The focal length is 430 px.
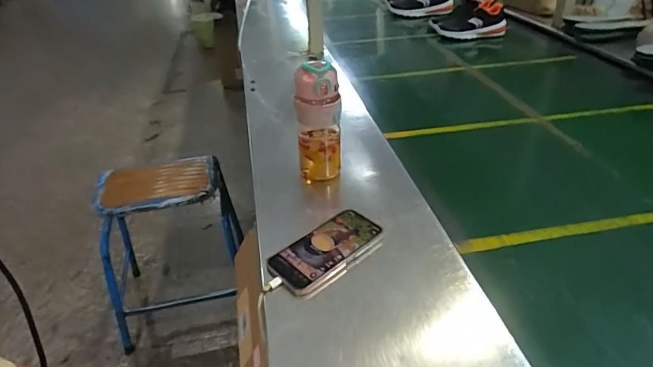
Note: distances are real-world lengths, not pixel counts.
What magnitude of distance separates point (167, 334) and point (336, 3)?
1.48 meters

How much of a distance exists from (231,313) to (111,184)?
527 millimetres

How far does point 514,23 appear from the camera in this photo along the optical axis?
1380 millimetres

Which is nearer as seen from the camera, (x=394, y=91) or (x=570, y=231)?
(x=570, y=231)

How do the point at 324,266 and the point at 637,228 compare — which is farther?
the point at 637,228

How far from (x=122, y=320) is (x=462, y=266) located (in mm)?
1088

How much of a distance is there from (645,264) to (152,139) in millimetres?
2168

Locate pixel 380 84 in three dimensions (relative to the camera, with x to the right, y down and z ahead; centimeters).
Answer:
(14.4, -26.6, 114.1)

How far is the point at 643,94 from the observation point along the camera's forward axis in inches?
41.05

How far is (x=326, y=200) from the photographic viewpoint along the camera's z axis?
778mm

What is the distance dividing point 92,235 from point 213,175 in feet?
3.02

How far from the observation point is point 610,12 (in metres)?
2.14

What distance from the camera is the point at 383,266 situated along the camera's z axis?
1.872ft

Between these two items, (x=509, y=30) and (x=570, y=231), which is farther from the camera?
(x=509, y=30)

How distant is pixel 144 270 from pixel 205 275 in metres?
0.25

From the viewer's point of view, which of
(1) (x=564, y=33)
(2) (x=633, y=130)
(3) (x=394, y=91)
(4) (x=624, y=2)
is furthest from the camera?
(4) (x=624, y=2)

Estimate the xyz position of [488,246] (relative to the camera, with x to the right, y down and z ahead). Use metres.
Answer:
(0.236, 0.092, 0.623)

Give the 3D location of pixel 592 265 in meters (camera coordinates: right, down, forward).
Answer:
(0.373, 0.115, 0.598)

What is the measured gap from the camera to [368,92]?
1.16 metres

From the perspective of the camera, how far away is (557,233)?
640mm

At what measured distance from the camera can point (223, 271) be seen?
1.38 metres

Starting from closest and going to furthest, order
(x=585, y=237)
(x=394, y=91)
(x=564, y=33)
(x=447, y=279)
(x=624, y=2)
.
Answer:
(x=447, y=279) < (x=585, y=237) < (x=394, y=91) < (x=564, y=33) < (x=624, y=2)

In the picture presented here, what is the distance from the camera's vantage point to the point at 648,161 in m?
1.64
